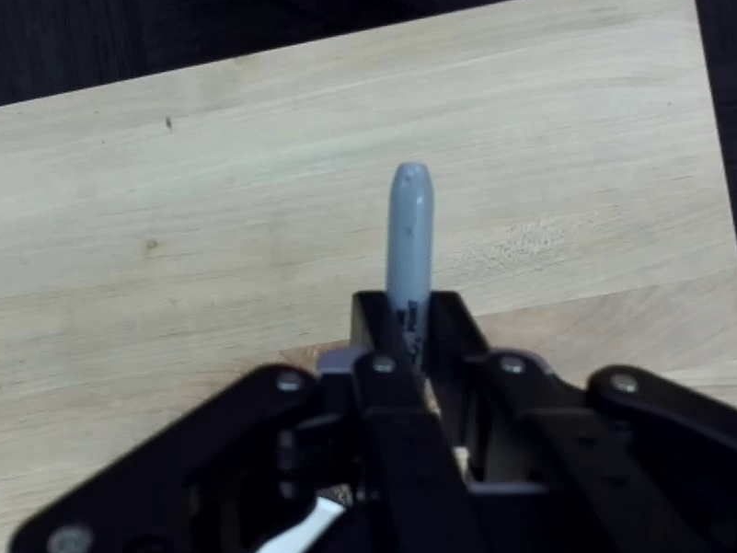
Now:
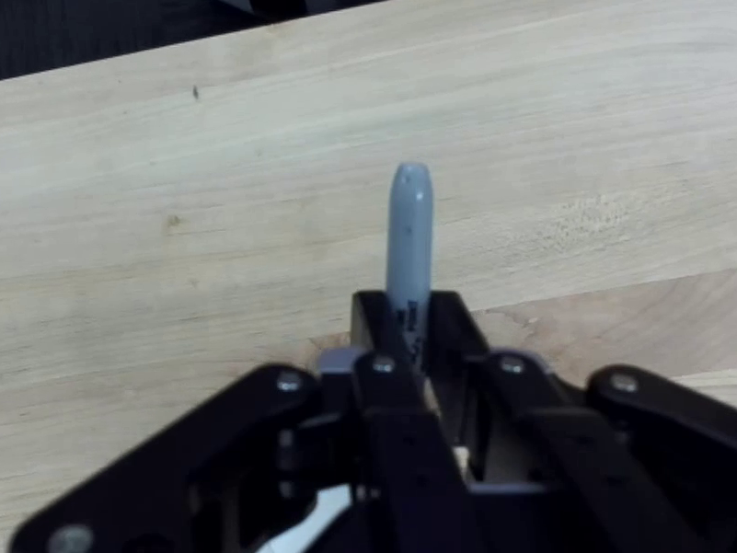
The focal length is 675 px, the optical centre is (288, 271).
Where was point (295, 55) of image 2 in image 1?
[262, 87]
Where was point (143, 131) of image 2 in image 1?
[121, 159]
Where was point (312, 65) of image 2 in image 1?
[278, 97]
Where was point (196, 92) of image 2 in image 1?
[169, 122]
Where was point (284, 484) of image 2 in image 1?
on the gripper
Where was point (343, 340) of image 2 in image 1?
[311, 353]
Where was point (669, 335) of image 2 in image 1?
[597, 344]
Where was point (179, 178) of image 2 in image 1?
[156, 205]
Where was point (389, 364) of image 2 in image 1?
on the gripper
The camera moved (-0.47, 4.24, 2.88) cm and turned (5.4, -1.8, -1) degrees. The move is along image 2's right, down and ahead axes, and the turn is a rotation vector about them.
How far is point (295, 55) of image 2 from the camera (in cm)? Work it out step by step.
Match in image 1: (262, 87)
Lens distortion: small
With the camera's turn undone = (262, 87) rotated by (-5.4, 1.8, 1) degrees = (286, 154)
Shift in y = 154 - 55 = 99 px
Pixels from centre = 154 - 271 = -117 px
Depth = (focal length × move down - pixels from centre × move ahead) / shift = (675 × 4.24 - (-117) × 2.88) / 99 = (2862 - (-336.96)) / 99 = 3198.96 / 99 = 32.3 cm
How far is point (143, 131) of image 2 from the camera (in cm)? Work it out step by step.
Match in image 1: (121, 159)
Lens distortion: small
With the camera's turn undone = (121, 159) rotated by (-5.4, 1.8, 1) degrees = (146, 221)
Shift in y = 221 - 131 = 90 px
Pixels from centre = 221 - 271 = -50 px
Depth = (focal length × move down - pixels from centre × move ahead) / shift = (675 × 4.24 - (-50) × 2.88) / 90 = (2862 - (-144)) / 90 = 3006 / 90 = 33.4 cm
